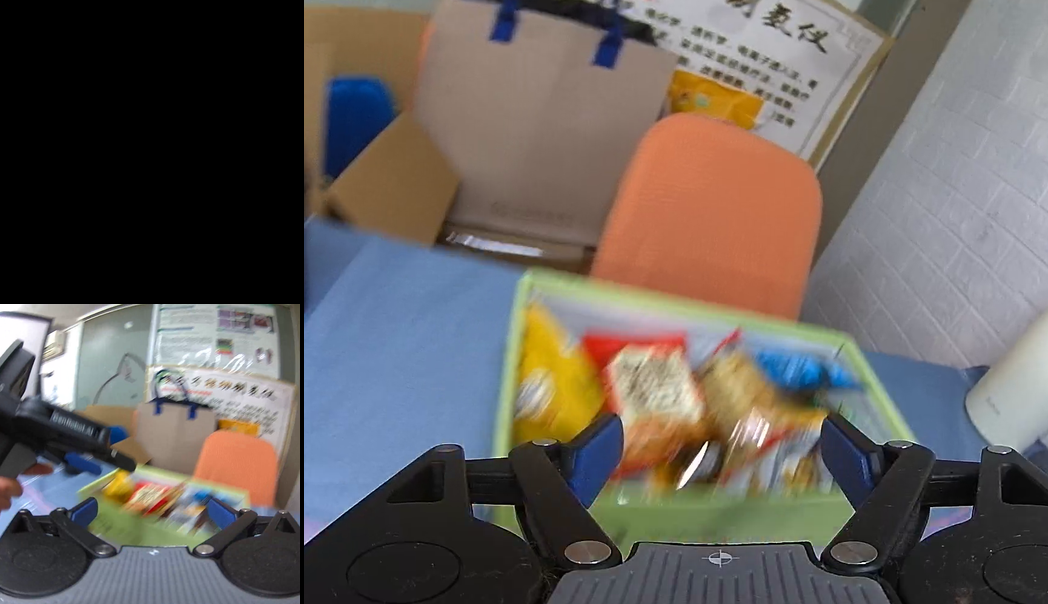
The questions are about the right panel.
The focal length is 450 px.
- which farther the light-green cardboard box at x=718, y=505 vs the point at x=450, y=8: The point at x=450, y=8
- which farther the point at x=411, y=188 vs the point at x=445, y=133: The point at x=445, y=133
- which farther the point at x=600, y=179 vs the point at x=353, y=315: The point at x=600, y=179
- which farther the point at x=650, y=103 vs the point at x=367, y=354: The point at x=650, y=103
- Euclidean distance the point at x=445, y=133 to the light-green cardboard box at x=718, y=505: 710 mm
